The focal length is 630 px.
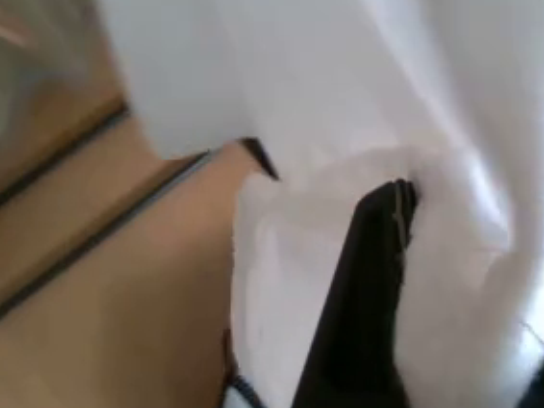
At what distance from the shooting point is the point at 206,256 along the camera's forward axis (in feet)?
4.11

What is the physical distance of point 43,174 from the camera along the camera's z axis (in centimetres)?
125.3

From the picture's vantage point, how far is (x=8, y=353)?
1196 millimetres

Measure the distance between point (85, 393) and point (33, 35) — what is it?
2.043 ft

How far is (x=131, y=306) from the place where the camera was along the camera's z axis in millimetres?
1227

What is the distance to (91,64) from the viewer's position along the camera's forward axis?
1.29 metres

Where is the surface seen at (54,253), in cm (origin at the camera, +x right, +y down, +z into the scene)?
(-39.5, 9.2, 123.5)

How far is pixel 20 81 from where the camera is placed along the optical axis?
125.1 cm

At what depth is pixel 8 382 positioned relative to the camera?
1.19 metres

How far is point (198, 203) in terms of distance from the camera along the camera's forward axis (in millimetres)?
1266

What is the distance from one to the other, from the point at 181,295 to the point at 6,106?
46.0 centimetres

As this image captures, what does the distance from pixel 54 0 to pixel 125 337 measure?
23.33 inches

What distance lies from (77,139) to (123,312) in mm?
339

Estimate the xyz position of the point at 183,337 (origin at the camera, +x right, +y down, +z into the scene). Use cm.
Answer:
(-16.4, 25.4, 122.6)

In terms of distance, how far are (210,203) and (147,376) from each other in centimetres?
34.7

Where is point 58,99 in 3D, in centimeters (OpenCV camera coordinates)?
(-39.8, -19.8, 127.9)

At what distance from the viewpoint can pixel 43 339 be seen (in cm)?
120.6
